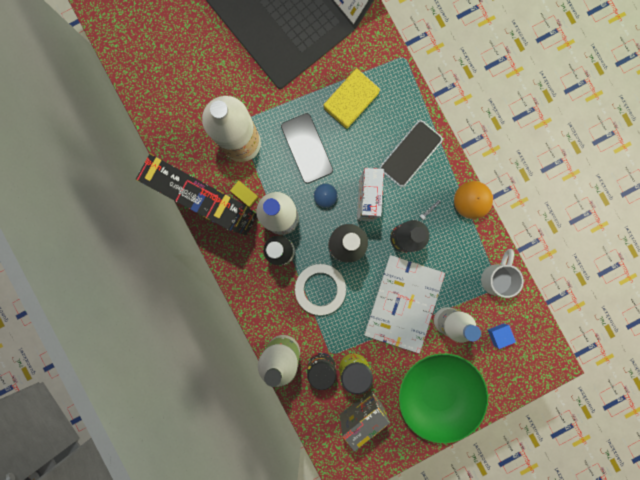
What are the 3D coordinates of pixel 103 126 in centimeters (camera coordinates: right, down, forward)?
(-58.3, -30.6, 165.2)

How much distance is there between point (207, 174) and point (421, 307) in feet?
1.857

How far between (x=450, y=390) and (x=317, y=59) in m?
0.800

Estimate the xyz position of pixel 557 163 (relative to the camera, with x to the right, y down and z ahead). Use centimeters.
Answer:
(89.1, -28.7, 230.0)

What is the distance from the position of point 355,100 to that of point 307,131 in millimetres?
127

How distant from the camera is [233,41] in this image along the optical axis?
1.395m

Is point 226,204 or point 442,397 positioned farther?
point 442,397

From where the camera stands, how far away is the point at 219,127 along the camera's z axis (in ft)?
3.666

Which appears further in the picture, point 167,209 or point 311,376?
point 167,209

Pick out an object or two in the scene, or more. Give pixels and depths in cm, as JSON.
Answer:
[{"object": "bottle", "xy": [277, 213], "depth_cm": 109.5}]

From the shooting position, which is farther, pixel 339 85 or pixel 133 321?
pixel 339 85

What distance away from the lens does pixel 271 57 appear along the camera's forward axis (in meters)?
1.382

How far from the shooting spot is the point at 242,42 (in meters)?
1.383

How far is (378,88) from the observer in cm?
135.5

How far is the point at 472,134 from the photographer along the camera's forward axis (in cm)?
230.3

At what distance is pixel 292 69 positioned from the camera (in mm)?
1381

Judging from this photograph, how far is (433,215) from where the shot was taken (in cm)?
138.3

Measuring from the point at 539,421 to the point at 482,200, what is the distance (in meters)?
1.311
